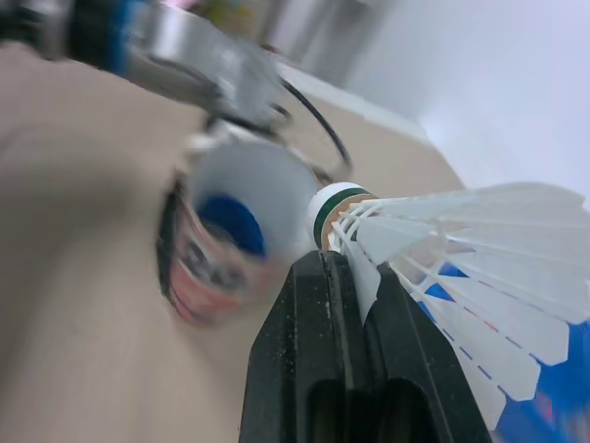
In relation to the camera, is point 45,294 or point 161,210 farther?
point 161,210

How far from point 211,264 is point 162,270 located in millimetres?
61

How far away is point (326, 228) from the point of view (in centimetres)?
11.3

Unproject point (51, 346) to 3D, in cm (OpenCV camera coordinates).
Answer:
(-14.2, 7.3, 22.1)

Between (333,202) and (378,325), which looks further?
(333,202)

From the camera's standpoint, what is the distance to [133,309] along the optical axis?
26.2cm

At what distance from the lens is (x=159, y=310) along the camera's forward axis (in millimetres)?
271

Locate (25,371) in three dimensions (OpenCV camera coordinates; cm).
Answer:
(-14.7, 8.2, 20.7)

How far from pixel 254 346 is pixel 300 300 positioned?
0.011 m

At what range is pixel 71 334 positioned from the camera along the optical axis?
0.760 ft

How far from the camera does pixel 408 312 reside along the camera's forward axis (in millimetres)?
67

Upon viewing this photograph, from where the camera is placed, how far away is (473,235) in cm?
9.9

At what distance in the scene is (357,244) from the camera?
93 millimetres

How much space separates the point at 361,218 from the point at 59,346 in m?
0.212

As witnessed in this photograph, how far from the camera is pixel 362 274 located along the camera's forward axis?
0.075 m

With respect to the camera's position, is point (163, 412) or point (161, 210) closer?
point (163, 412)

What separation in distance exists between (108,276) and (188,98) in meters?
0.143

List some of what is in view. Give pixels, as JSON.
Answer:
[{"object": "shuttlecock", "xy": [458, 246]}, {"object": "tube", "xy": [234, 227]}]
